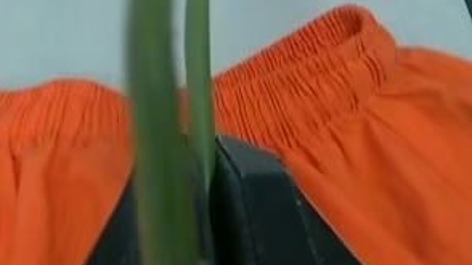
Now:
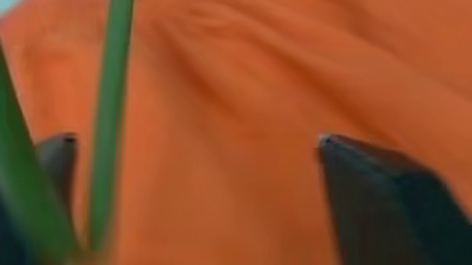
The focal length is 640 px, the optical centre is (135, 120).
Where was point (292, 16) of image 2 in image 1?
[354, 211]
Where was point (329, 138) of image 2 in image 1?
on the gripper
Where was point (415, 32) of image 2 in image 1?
out of view
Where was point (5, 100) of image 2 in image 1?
on the gripper
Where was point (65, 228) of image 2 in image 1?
on the gripper
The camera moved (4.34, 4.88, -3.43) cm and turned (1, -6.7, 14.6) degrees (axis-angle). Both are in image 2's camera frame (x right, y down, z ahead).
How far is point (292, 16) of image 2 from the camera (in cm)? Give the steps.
Match in image 1: (354, 211)
Lens distortion: small
With the camera's turn undone = (354, 211) rotated by (-1, 6.7, -14.6) degrees = (460, 156)
Parallax in x = 460 − 292 = 168 px
Pixels from centre = 460 − 135 = 325 px
Depth = (focal length × move right − pixels from centre × move ahead) / parallax = (640 × 4.34 − 325 × (-3.43)) / 168 = (2777.6 − (-1114.75)) / 168 = 3892.35 / 168 = 23.2 cm
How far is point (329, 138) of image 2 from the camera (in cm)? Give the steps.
Match in image 1: it moves with the camera, so can't triangulate
Depth by eye ≈ 10.4 cm
